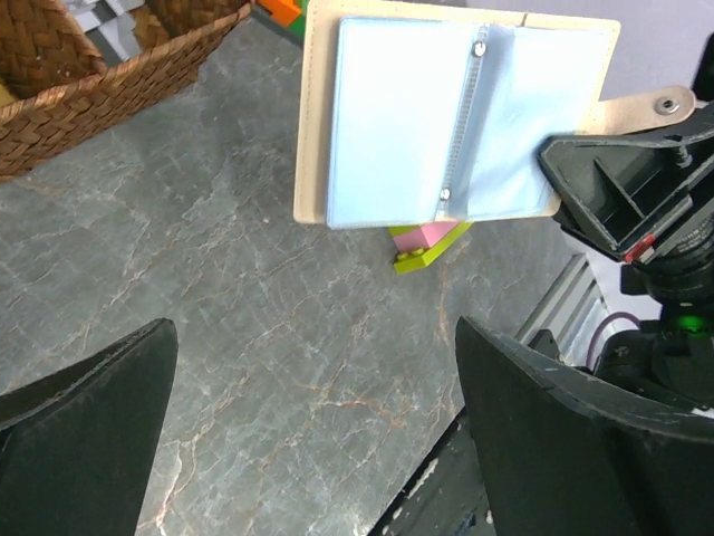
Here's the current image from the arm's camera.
Input: What is the distance between the camera and pixel (x=320, y=333)?
[A] 0.340m
[B] 0.211m
Output: [A] 0.340m
Input: Which has the larger distance to the camera, pixel (x=531, y=240) or pixel (x=372, y=365)?
[A] pixel (x=372, y=365)
[B] pixel (x=531, y=240)
Output: [B] pixel (x=531, y=240)
Input: How far does the camera sit from pixel (x=142, y=280)?
[A] 0.175m
[B] 0.258m
Output: [B] 0.258m
Input: Which of these is closer to the viewer: pixel (x=503, y=50) or pixel (x=321, y=249)?
[A] pixel (x=503, y=50)
[B] pixel (x=321, y=249)
Output: [A] pixel (x=503, y=50)
Input: Let me know the depth of pixel (x=337, y=476).
[A] 0.323m
[B] 0.616m
Output: [A] 0.323m
